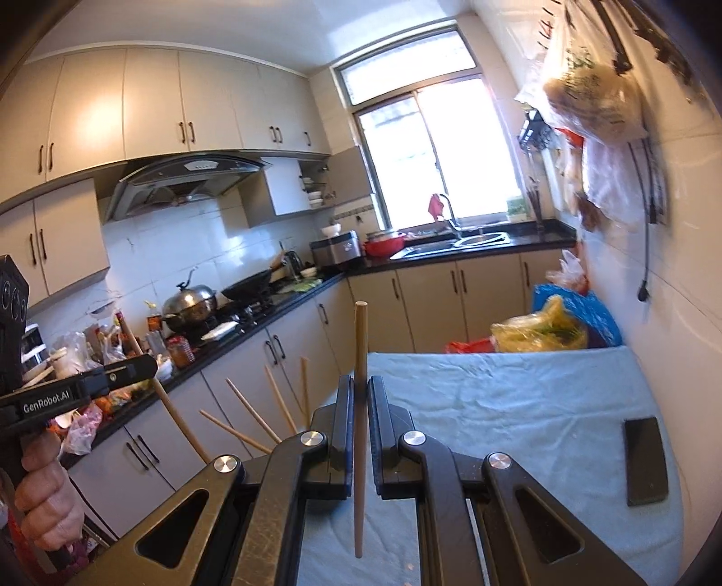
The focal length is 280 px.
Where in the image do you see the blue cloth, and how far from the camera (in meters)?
(497, 406), 0.441 meters

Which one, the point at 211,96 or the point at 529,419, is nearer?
the point at 529,419

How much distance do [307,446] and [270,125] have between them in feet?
6.488

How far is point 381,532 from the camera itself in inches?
11.03

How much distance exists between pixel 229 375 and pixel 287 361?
34.9 centimetres

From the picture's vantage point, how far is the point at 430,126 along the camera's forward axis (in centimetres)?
170.6

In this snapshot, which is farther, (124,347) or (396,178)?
(396,178)

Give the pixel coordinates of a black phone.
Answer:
(646, 460)

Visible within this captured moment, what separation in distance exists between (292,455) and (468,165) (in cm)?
215.6

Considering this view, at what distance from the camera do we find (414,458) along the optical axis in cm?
7.0

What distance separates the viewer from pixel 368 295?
1.817 meters

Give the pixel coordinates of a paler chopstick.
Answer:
(360, 424)

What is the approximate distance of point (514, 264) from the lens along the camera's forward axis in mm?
1288

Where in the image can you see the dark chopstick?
(174, 406)

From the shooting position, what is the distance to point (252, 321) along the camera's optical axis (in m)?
1.237

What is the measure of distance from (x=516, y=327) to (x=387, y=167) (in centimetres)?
175.8

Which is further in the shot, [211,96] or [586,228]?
[211,96]

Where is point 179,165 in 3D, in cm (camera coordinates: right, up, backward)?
(-78.1, 64.7, -92.0)

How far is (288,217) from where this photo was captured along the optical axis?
6.304 feet

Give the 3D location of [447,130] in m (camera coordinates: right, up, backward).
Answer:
(0.686, 1.352, -1.664)

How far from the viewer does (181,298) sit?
1.098 metres
